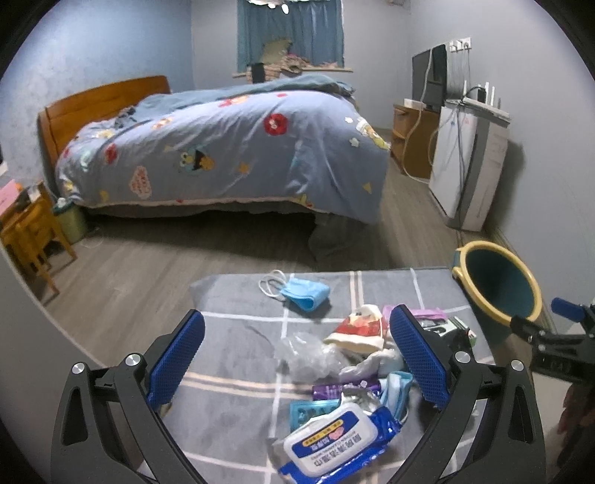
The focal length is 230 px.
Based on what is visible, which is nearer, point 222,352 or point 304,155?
point 222,352

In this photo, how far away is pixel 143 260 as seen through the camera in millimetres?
825

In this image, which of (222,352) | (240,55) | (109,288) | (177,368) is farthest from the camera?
(240,55)

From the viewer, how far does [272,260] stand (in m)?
0.813

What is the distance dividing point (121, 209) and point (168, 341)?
4.218 ft

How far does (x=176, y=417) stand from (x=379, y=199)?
2.376 feet

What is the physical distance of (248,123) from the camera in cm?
63.8

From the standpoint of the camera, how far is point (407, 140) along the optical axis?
131.2 cm

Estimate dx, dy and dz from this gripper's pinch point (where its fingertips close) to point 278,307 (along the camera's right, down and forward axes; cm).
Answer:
(-3.3, 7.1, 25.3)

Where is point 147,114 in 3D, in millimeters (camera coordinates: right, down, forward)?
(-1027, -893, 1114)

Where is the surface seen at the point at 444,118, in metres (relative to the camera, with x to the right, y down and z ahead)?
(0.764, -0.659, 0.873)

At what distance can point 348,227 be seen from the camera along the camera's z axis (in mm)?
814

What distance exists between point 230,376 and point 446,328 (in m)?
0.339

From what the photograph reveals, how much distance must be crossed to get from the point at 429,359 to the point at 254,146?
0.714 metres

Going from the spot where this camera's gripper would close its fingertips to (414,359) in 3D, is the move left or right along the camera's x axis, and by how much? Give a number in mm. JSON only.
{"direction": "right", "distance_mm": 50}

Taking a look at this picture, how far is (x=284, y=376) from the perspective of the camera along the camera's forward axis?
0.285 m

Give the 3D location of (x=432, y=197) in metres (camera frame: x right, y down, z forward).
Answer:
(0.792, -0.287, 1.163)

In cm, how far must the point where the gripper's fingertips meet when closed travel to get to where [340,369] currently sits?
19.1

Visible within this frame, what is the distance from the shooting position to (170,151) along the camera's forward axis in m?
0.719

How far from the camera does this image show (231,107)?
2.219 ft

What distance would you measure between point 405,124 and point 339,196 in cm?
112.0

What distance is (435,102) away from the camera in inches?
42.09

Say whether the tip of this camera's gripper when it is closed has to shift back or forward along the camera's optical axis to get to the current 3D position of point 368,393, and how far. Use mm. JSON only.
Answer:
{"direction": "forward", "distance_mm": 79}

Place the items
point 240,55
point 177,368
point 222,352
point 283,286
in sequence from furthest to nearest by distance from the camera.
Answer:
point 240,55 → point 283,286 → point 222,352 → point 177,368

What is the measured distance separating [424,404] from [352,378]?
12.2cm

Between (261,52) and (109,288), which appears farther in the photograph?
(261,52)

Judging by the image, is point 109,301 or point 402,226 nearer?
point 109,301
